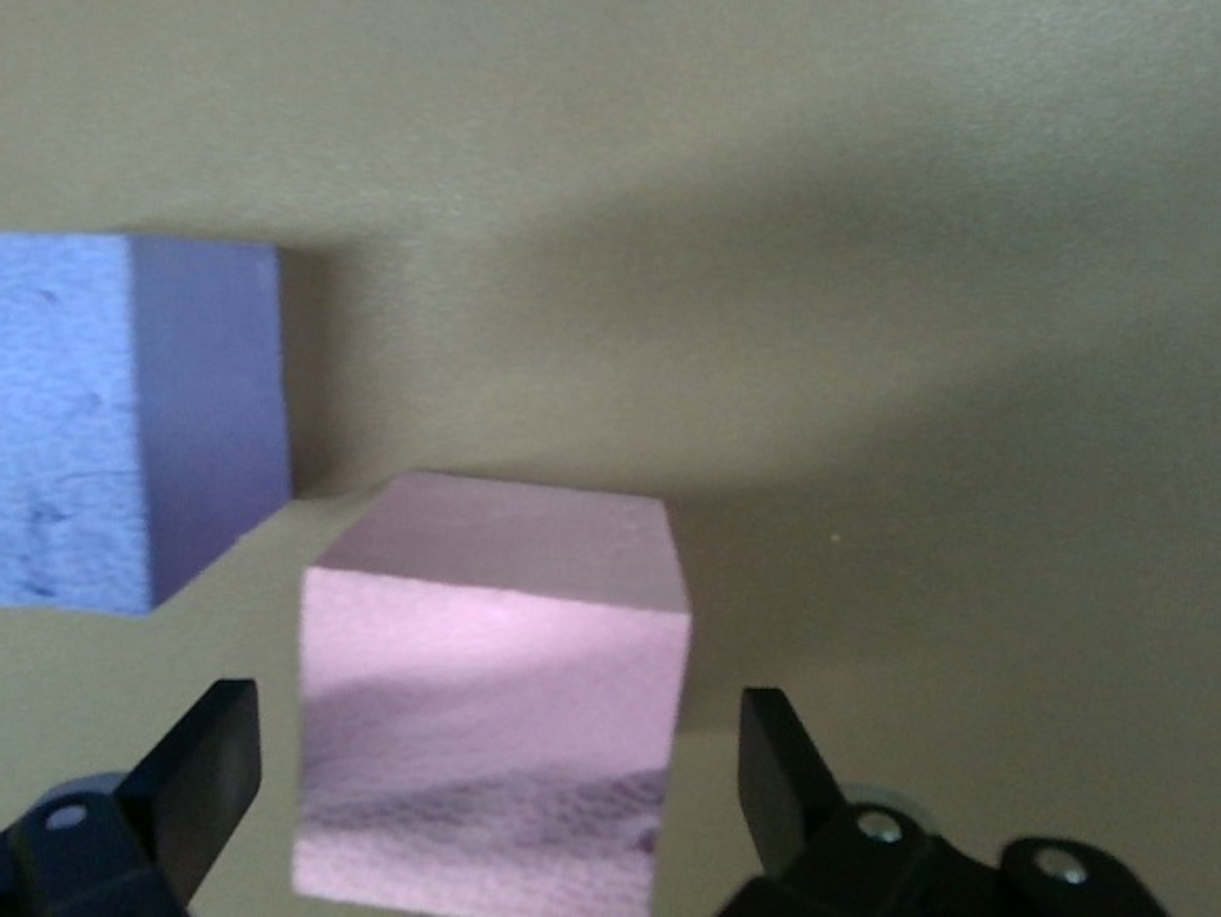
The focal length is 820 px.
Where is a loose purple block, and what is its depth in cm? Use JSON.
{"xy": [58, 413], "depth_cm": 12.6}
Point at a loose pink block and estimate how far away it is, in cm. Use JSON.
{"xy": [493, 664], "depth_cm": 12.6}
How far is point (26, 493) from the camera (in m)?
0.129
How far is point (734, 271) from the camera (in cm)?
17.3
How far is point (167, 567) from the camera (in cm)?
13.6
